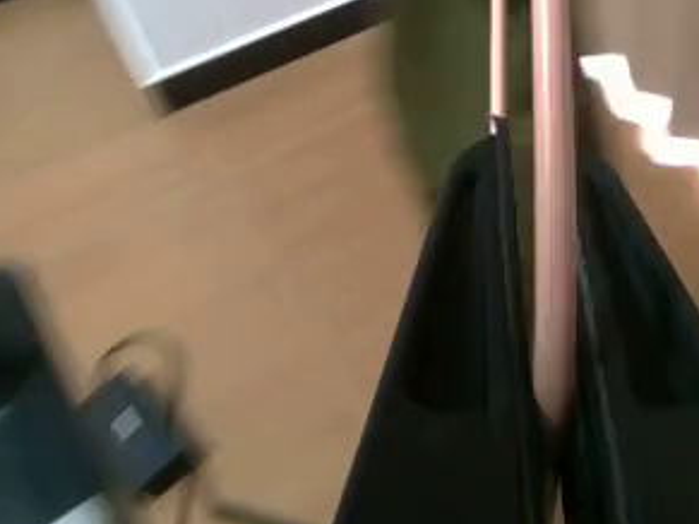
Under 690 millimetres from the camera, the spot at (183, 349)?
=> No
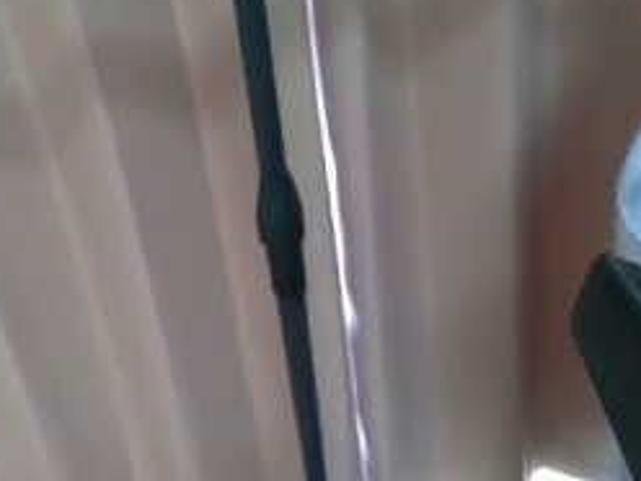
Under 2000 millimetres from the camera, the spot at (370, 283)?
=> Yes
